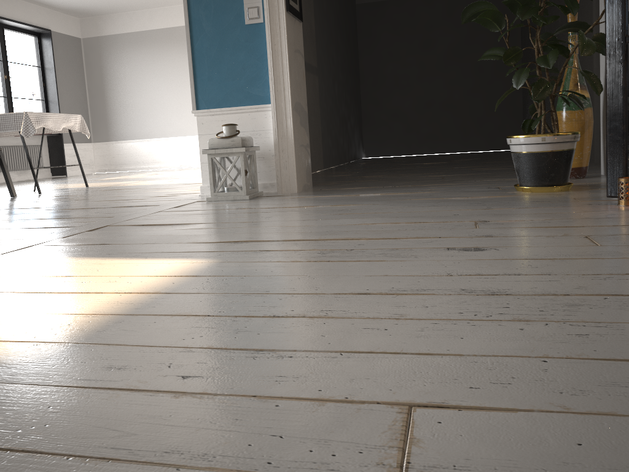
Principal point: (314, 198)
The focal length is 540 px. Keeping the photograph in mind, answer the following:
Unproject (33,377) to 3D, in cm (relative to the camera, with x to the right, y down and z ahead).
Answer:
(-43, 27, 82)

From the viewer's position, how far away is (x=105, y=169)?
10.7 meters

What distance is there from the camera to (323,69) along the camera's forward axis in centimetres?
658

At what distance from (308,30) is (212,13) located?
245 centimetres

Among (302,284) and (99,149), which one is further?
(99,149)

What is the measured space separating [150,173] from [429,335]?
328 inches

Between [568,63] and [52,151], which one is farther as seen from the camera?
[52,151]

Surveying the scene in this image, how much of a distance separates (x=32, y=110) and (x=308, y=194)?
2174 inches

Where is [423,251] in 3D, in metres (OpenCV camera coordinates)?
(0.31, 0.15, 1.54)

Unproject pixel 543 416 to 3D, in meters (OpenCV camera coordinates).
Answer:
(0.26, 0.25, 0.62)

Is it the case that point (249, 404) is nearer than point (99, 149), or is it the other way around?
point (249, 404)

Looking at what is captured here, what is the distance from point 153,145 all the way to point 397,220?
9075 mm

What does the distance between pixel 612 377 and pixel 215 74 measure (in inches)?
131

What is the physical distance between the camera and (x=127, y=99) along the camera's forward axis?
10.5 metres

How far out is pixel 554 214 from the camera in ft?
6.75

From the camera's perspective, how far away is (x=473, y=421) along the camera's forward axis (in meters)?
0.62

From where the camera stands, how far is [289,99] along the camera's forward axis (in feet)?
11.7

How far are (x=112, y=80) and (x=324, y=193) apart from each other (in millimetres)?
8407

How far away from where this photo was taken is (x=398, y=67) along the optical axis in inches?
363

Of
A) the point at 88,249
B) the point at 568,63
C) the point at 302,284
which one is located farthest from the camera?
the point at 568,63

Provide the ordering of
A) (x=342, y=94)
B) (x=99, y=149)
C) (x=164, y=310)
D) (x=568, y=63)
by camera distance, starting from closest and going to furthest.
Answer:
1. (x=164, y=310)
2. (x=568, y=63)
3. (x=342, y=94)
4. (x=99, y=149)

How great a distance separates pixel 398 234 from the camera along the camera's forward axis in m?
1.82

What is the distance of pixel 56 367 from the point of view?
0.86 meters
